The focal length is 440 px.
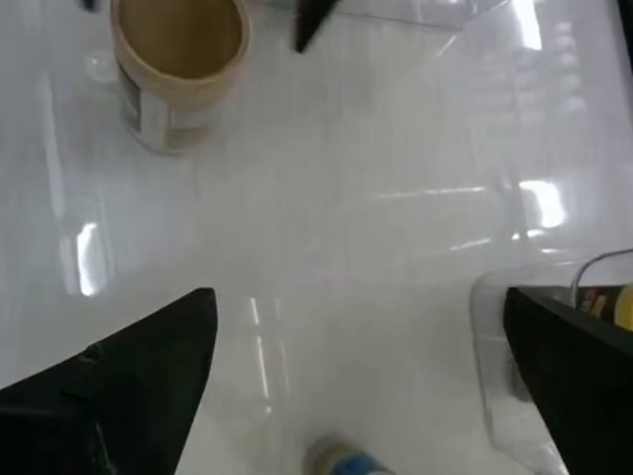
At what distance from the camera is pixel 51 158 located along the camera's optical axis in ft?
0.879

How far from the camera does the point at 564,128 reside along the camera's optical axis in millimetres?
425

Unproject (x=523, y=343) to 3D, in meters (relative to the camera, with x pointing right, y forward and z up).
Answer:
(0.046, 0.098, -0.024)

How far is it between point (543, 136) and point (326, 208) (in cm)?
23.9

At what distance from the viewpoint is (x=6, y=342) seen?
9.90 inches

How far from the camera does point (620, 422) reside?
70mm

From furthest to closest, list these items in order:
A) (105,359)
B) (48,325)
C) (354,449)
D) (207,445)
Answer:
(354,449), (207,445), (48,325), (105,359)

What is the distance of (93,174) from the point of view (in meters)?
0.275

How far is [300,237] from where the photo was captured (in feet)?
1.045

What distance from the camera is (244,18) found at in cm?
19.8

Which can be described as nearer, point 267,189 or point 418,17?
point 267,189

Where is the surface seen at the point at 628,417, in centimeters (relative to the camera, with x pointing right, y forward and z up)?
(5.0, 6.8, -2.9)

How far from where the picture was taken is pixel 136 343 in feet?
0.252

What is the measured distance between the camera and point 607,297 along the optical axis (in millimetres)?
294

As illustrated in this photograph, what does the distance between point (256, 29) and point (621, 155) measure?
0.391 m

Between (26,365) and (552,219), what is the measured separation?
0.423 m

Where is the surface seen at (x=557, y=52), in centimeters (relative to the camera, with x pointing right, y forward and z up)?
(24.1, 43.2, 18.5)

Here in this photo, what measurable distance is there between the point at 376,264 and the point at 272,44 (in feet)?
0.591

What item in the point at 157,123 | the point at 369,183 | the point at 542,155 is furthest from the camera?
the point at 542,155

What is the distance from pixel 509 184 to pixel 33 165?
1.194 ft

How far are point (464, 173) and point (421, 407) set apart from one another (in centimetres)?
19.5

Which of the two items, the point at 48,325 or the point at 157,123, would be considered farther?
the point at 48,325

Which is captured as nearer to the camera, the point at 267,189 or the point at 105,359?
the point at 105,359
